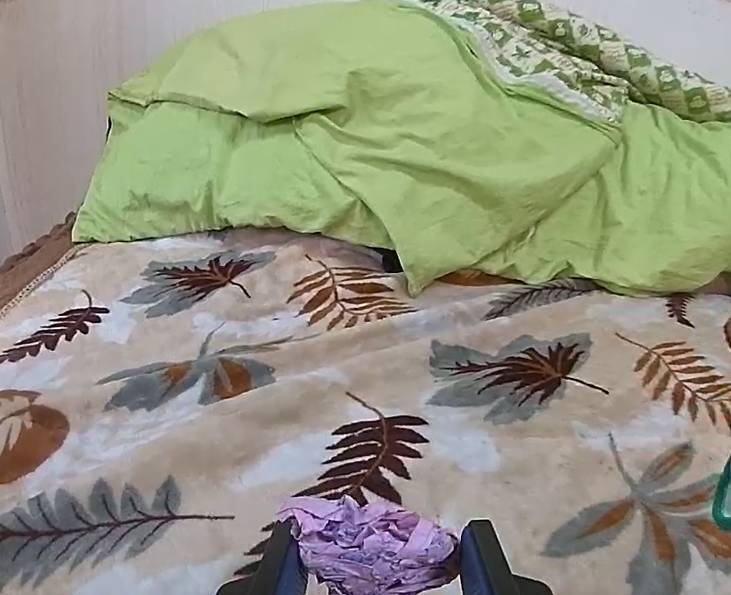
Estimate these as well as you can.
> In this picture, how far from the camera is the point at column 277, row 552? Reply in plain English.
It's roughly 9.5 cm from the lens.
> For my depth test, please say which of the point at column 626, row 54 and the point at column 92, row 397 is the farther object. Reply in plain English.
The point at column 626, row 54 is the more distant one.
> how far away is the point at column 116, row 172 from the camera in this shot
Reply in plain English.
Somewhere near 66.2 cm.
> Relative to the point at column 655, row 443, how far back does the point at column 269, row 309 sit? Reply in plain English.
16.5 cm, approximately.
